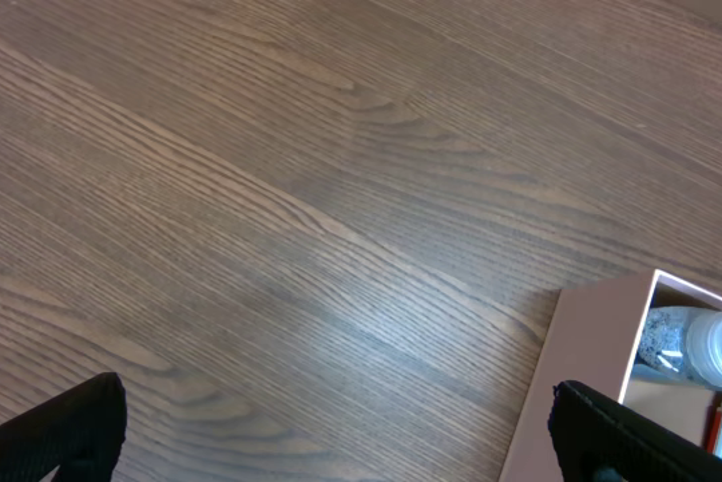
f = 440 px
Prompt: How deep is the bottle located at (705, 346) relative to the fingertips, in the gripper's pointing direction? Answer in a sentence.
Response: Looking down the gripper's axis, the fingertips are behind the bottle located at (705, 346) by 12.0 cm.

Prompt: How far left or right should I steer the arm to line up with the bottle located at (705, 346)? Answer in a sentence.
Response: The left/right gap between the gripper fingers and the bottle located at (705, 346) measures 20.3 cm right.

